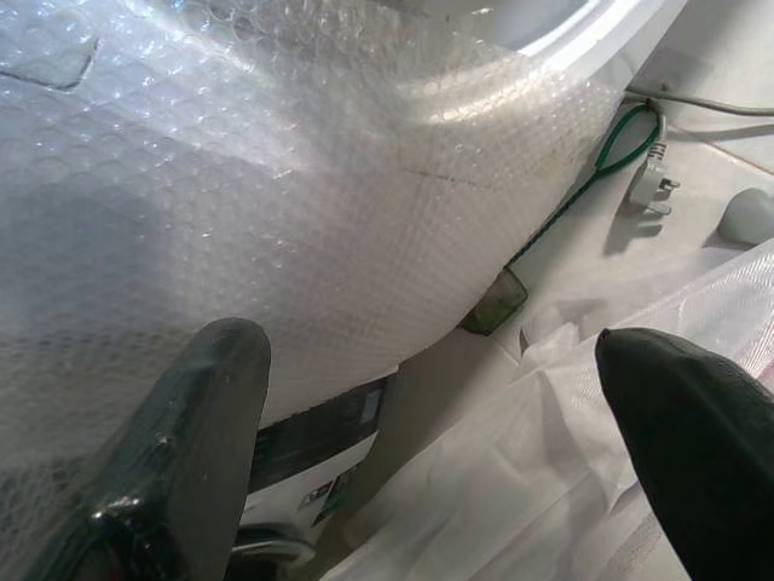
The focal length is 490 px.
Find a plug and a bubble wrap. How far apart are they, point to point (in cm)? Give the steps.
Plug: at (648, 182), depth ≈ 42.8 cm
Bubble wrap: at (321, 170), depth ≈ 21.7 cm
Difference across the image ≈ 26.2 cm
Depth difference = 42.8 - 21.7 = 21.1 cm
Distance = √(difference across the image² + depth difference²) = √(26.2² + 21.1²) = 33.6 cm
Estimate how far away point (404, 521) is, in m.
0.57
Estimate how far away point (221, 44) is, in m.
0.18
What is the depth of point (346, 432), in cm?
53.4
